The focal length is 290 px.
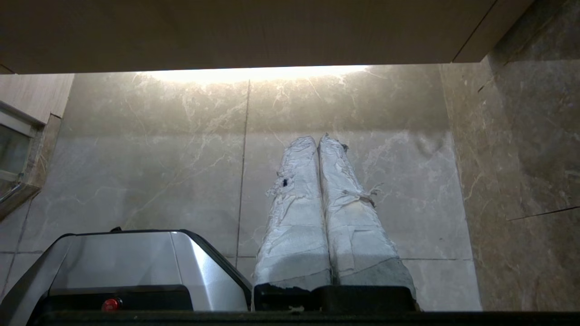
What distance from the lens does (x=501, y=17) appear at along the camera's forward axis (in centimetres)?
50.9

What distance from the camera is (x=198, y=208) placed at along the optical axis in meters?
0.760

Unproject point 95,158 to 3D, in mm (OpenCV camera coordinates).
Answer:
(-556, -16, 827)

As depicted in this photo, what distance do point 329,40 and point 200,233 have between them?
21.44 inches

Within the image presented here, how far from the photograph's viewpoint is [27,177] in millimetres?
783

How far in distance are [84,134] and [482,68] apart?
3.488ft

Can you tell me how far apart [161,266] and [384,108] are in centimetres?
66.7

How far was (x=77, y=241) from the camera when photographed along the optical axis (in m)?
0.508

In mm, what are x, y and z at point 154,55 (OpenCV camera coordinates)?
(-286, -229, 611)

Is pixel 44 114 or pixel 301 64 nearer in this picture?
pixel 301 64

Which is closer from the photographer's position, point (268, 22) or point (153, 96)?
point (268, 22)

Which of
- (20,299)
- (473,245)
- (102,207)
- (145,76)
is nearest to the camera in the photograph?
(20,299)

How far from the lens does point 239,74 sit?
2.916ft

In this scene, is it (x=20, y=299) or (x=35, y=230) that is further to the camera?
(x=35, y=230)

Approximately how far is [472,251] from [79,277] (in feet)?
2.640

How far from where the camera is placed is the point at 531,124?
1.653 feet

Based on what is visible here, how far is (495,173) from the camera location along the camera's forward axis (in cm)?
59.8

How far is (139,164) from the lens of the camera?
0.811 m

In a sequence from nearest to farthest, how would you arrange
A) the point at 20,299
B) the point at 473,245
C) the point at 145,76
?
the point at 20,299 → the point at 473,245 → the point at 145,76

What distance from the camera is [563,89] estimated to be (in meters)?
0.442

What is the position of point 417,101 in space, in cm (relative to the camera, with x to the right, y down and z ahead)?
(35.7, -17.7, 81.3)

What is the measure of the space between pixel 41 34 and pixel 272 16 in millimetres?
449

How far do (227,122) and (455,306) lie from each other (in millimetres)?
732
